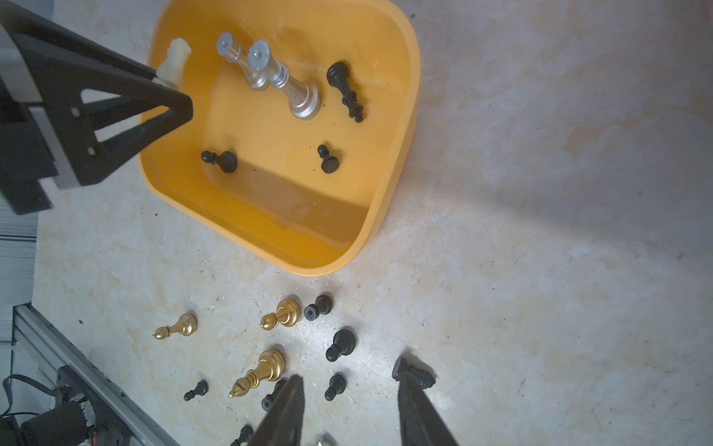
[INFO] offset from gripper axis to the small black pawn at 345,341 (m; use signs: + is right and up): (-0.01, -0.09)
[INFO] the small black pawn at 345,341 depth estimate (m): 0.22
